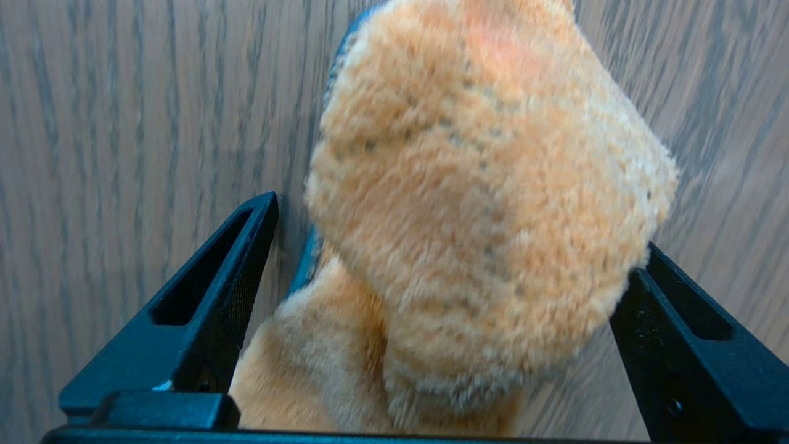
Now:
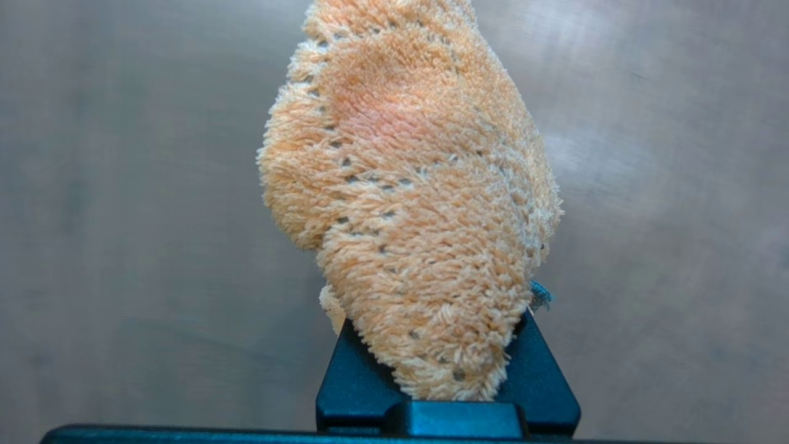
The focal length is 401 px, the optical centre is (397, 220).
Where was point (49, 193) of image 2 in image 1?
out of view
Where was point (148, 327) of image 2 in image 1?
out of view
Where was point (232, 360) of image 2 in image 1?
out of view
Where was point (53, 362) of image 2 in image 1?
out of view
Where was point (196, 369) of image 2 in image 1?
out of view
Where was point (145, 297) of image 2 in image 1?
out of view
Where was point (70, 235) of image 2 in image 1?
out of view
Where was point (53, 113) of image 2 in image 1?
out of view
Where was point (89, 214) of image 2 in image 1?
out of view
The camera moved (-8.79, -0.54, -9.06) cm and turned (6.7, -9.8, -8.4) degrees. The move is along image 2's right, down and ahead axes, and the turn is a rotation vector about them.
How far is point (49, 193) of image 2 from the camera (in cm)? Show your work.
In image 1: out of view, so can't triangulate
Estimated depth ≈ 24.2 cm
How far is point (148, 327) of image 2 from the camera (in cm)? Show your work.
In image 1: out of view, so can't triangulate
Estimated depth ≈ 25.6 cm
